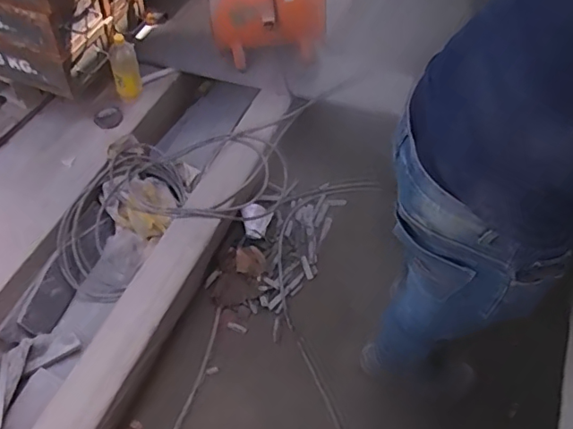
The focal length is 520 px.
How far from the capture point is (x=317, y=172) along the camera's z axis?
73.88 inches

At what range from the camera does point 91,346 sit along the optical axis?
1.249 m

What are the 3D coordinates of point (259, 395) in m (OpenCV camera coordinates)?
(-0.075, 0.482, 1.409)

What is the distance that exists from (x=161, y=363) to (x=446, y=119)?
105.8 centimetres

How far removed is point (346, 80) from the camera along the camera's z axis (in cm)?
191.2

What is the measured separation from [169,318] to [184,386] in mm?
202

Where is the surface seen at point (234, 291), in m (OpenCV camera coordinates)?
(-0.158, 0.230, 1.556)

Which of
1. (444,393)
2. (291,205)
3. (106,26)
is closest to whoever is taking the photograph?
(444,393)

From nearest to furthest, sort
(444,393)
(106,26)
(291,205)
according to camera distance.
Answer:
(444,393)
(106,26)
(291,205)

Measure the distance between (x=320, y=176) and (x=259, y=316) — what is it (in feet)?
1.920

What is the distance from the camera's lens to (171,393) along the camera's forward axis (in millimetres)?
1401

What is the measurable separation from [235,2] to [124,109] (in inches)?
20.32

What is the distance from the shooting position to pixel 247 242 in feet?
5.350

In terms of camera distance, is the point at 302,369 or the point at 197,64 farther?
the point at 197,64

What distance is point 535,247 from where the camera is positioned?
2.355 feet

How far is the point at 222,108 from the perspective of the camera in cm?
185.6

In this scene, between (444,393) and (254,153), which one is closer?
(444,393)

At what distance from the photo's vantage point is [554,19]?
583 mm

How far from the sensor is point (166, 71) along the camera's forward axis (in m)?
1.709

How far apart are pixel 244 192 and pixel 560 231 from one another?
3.431ft

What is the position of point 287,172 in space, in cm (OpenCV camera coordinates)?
(0.3, -14.6, 183.3)

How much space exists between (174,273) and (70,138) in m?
0.661

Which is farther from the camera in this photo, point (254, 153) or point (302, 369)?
point (254, 153)
